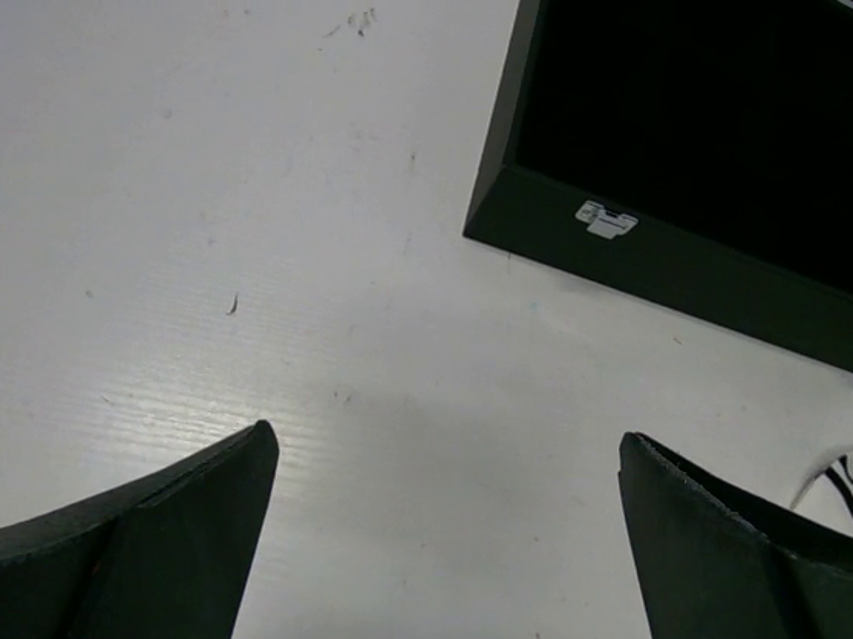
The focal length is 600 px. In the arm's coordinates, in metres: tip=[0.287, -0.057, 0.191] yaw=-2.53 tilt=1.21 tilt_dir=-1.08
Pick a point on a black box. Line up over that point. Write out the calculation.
Black box: pixel (705, 157)
Going straight down, the gripper lands at: (352, 506)
Offset right in the picture ≈ 0.205 m
Offset up in the picture ≈ 0.226 m
Picture right, in the arm's axes = (cos(yaw), sin(yaw)) = (cos(-2.53), sin(-2.53)) = (-0.819, -0.574)
Picture up, in the arm's axes = (-sin(yaw), cos(yaw)) = (0.574, -0.819)
Move = offset right × picture right + offset up × picture up = 0.205 × (-0.819, -0.574) + 0.226 × (0.574, -0.819) = (-0.038, -0.303) m
Goal = tip + move = (0.287, -0.057) + (-0.038, -0.303) = (0.249, -0.360) m
Distance to move = √((-0.038)² + (-0.303)²) = 0.305 m
Lined up to begin with (within 0.02 m)? 0.305 ≥ 0.02, so no
